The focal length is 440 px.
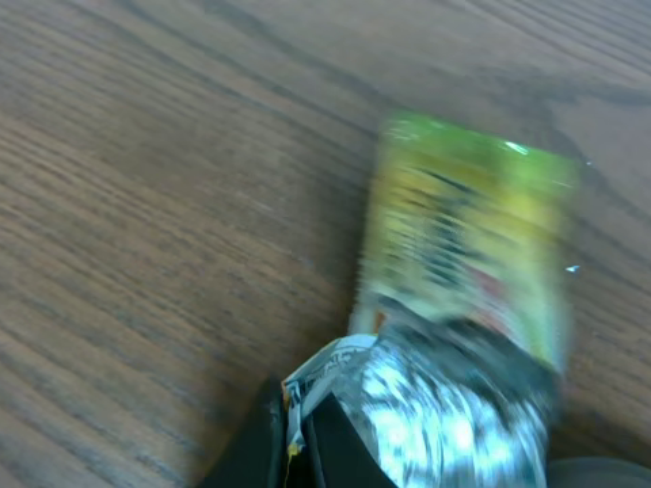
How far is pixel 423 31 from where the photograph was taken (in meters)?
0.194

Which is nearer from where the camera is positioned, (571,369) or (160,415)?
(160,415)

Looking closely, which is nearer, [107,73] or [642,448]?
[642,448]

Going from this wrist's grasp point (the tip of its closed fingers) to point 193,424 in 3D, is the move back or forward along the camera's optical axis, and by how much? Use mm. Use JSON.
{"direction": "forward", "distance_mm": 27}

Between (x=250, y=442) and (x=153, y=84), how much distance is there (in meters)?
0.145

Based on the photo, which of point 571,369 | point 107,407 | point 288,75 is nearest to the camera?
point 107,407

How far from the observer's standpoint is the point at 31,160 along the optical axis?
0.475 ft

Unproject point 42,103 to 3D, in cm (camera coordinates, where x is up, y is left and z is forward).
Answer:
(5.2, 10.4, 15.4)

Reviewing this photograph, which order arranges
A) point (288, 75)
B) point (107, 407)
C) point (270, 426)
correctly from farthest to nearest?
point (288, 75), point (107, 407), point (270, 426)

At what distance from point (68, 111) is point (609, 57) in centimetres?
22.7

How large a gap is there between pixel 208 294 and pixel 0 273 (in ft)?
0.213

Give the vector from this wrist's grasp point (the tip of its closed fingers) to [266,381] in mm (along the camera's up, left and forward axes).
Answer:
(-7, 10, 34)

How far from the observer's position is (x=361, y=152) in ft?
0.541

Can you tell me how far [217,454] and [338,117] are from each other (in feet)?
0.405

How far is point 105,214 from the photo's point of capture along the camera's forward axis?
14.1cm

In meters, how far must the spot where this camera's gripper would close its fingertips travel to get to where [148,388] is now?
0.052

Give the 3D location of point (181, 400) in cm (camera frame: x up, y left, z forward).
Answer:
(-4.5, 4.2, 12.3)

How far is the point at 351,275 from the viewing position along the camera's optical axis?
14.6 centimetres

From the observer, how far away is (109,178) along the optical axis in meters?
0.146

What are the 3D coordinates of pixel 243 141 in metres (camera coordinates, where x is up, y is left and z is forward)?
(0.037, 0.030, 0.160)

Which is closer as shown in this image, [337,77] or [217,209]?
[217,209]

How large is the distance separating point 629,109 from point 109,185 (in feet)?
0.688

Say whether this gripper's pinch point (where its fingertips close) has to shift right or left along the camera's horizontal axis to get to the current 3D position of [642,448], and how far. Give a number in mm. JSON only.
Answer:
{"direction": "right", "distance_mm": 103}

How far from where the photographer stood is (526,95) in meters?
0.187

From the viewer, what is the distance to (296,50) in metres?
0.180

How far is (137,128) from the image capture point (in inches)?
6.12

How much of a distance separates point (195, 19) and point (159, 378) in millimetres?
144
